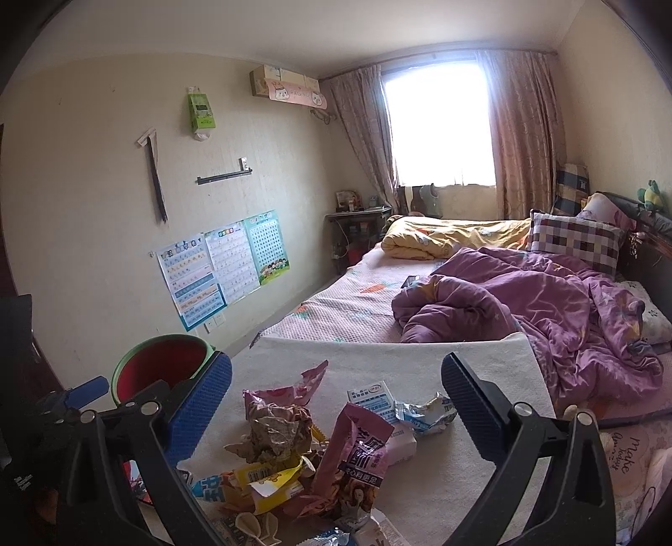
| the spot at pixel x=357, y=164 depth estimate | 2.84 meters. |
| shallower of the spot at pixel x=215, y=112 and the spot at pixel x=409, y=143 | The spot at pixel x=215, y=112. |
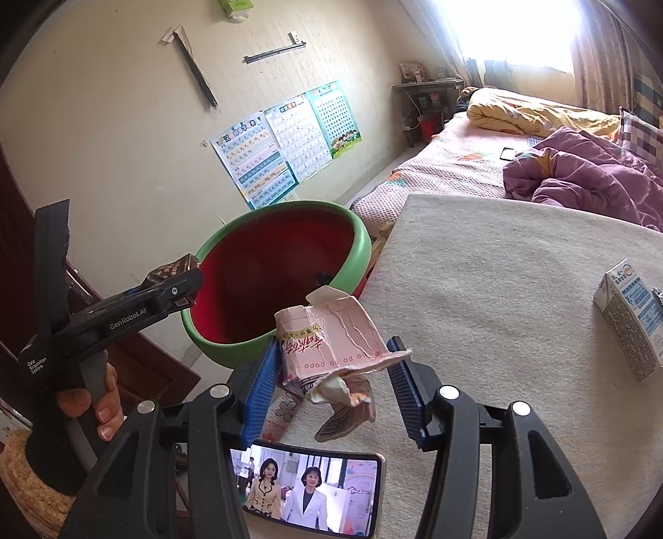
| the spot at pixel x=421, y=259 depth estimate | 0.27 meters. |
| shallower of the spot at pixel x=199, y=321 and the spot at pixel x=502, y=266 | The spot at pixel x=502, y=266. |
